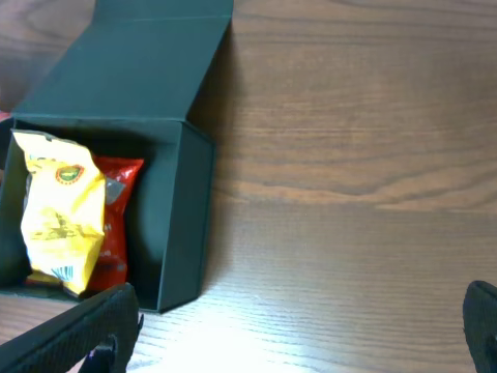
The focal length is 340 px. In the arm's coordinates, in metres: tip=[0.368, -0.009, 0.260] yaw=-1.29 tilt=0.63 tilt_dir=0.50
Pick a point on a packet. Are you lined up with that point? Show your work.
Packet: at (63, 213)
Where the gripper would land if lowered vertically: (335, 264)
Gap right in the picture ≈ -0.268 m
Gap up in the picture ≈ 0.047 m
Picture right, in the arm's axes = (cos(yaw), sin(yaw)) = (cos(-1.29), sin(-1.29)) = (0.277, -0.961)
Picture up, in the arm's axes = (-sin(yaw), cos(yaw)) = (0.961, 0.277)
Move = gap right · picture right + gap up · picture up = -0.268 · (0.277, -0.961) + 0.047 · (0.961, 0.277) = (-0.029, 0.271) m
New position = tip + move = (0.368, -0.009) + (-0.029, 0.271) = (0.339, 0.262) m
Distance to move = √((-0.029)² + 0.271²) = 0.273 m
Lined up (within 0.02 m)? 0.273 ≥ 0.02, so no
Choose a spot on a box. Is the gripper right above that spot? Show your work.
Box: at (111, 99)
Where the gripper would land if lowered vertically: (335, 264)
Gap right in the picture ≈ -0.227 m
Gap up in the picture ≈ 0.165 m
Picture right, in the arm's axes = (cos(yaw), sin(yaw)) = (cos(-1.29), sin(-1.29)) = (0.277, -0.961)
Picture up, in the arm's axes = (-sin(yaw), cos(yaw)) = (0.961, 0.277)
Move = gap right · picture right + gap up · picture up = -0.227 · (0.277, -0.961) + 0.165 · (0.961, 0.277) = (0.096, 0.264) m
New position = tip + move = (0.368, -0.009) + (0.096, 0.264) = (0.464, 0.255) m
Distance to move = √(0.096² + 0.264²) = 0.281 m
Lined up (within 0.02 m)? 0.281 ≥ 0.02, so no
